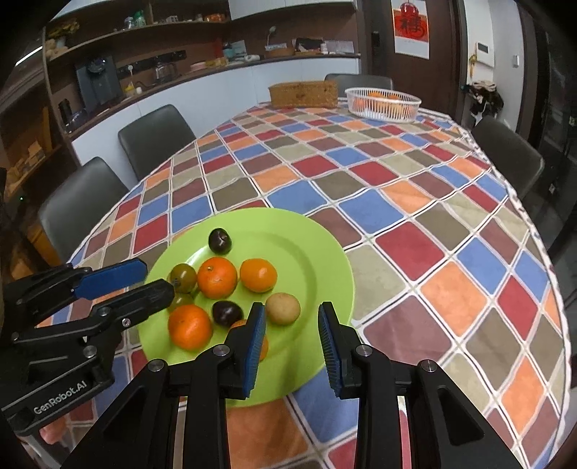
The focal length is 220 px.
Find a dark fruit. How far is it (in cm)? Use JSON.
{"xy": [227, 311], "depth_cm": 16.7}
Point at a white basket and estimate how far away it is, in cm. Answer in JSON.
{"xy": [397, 106], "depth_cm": 51.3}
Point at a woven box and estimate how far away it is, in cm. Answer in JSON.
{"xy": [293, 93], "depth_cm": 67.6}
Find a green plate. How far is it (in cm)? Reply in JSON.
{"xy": [311, 264], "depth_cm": 21.3}
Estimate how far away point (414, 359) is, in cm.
14.9
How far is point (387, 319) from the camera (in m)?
0.18
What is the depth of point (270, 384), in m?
0.14
